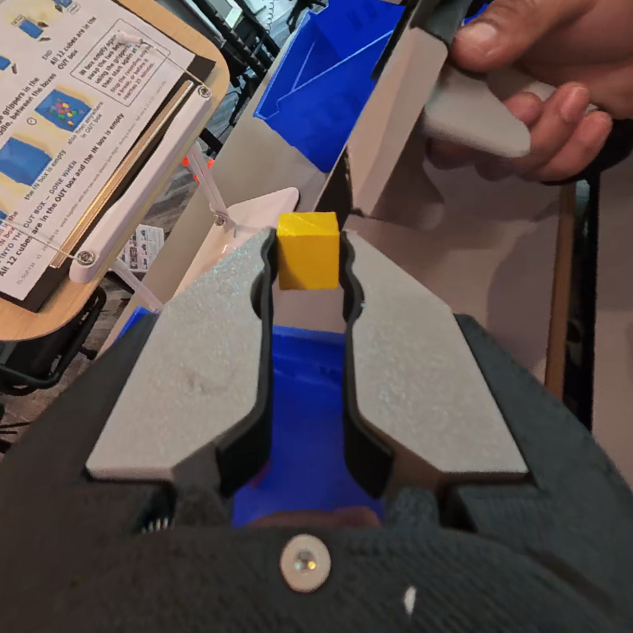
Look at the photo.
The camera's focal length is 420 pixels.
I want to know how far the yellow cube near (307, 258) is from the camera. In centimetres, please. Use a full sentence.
Relative to the camera, the yellow cube near (307, 258) sits at a depth of 13.2 centimetres.
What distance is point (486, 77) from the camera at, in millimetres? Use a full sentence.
Point (486, 77) is at a depth of 167 millimetres.
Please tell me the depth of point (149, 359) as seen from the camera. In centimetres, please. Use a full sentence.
Point (149, 359) sits 8.4 centimetres from the camera.
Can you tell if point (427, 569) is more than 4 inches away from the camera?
no
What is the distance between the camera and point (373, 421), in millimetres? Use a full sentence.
The range from the camera to point (373, 421) is 73 millimetres.
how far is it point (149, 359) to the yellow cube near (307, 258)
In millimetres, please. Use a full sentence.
The direct distance between point (149, 359) and the yellow cube near (307, 258) works out to 63 millimetres.
